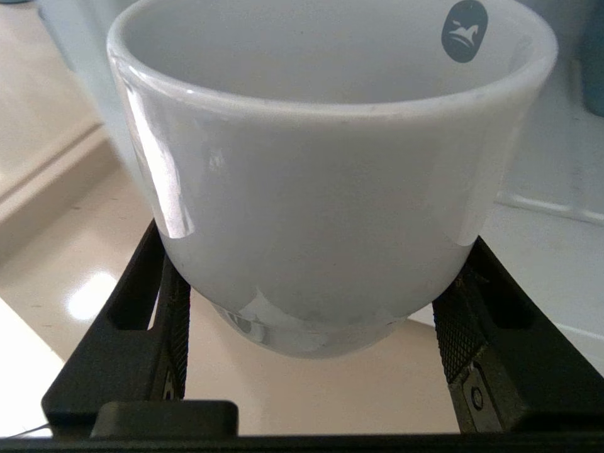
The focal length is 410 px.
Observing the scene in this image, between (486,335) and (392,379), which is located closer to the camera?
(486,335)

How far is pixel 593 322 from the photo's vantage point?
0.599ft

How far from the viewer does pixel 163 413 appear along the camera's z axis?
5.6 centimetres

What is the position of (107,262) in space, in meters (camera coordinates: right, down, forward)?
(-0.139, 0.026, 0.278)

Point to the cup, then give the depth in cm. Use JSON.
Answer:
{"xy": [321, 156], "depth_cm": 5.2}

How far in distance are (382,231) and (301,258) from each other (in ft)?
0.04

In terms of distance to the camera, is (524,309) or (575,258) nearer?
(524,309)

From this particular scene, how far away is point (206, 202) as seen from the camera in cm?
6.3

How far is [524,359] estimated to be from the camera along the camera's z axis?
72 mm

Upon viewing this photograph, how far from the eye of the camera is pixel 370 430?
8.18 inches

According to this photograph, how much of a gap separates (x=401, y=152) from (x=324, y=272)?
2.5 cm

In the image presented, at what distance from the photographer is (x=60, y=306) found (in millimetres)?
260

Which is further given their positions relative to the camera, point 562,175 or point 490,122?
point 562,175

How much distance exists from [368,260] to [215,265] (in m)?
0.03

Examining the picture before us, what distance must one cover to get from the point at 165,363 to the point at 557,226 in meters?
0.21

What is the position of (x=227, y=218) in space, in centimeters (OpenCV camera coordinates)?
(-1.2, -0.1, 6.3)

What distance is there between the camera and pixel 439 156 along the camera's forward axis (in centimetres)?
5.5

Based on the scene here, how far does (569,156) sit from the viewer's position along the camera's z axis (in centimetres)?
23.3
